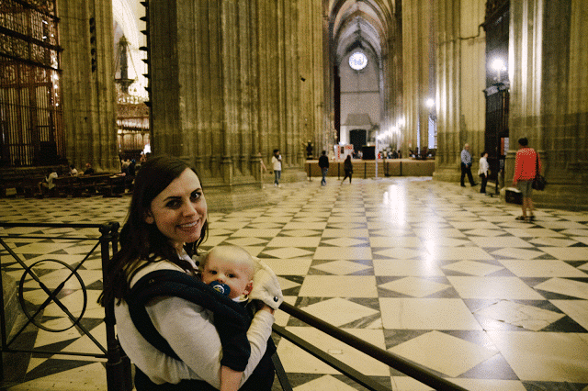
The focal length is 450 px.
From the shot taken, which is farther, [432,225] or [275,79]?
[275,79]

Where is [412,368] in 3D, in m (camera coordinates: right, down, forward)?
(0.33, 0.48, 1.27)

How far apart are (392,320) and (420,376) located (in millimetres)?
2580

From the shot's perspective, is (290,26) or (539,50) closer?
(539,50)

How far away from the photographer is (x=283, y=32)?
758 inches

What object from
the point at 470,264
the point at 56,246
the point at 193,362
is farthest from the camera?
the point at 56,246

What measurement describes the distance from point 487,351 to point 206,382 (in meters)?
2.44

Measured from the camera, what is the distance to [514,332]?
3438 millimetres

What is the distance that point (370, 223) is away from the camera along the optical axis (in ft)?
29.3

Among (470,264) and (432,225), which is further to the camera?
(432,225)

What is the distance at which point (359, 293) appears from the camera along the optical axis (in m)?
4.46

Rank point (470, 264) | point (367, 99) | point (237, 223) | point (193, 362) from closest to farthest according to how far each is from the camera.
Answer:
point (193, 362), point (470, 264), point (237, 223), point (367, 99)

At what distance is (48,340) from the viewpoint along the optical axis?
3572mm

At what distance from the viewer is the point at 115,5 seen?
1518 inches

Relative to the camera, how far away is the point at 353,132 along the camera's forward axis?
7062 centimetres

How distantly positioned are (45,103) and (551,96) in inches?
795

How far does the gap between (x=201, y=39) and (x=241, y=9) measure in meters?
1.38

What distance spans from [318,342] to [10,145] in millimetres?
19107

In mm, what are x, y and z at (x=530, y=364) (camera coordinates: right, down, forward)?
(1525, 1092, 2928)

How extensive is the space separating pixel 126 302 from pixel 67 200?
51.1 ft

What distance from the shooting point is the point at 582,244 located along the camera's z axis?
6.53 meters

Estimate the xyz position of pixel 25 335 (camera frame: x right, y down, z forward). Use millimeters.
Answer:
(-2188, 1141, 3699)

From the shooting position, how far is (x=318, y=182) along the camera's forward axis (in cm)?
2217
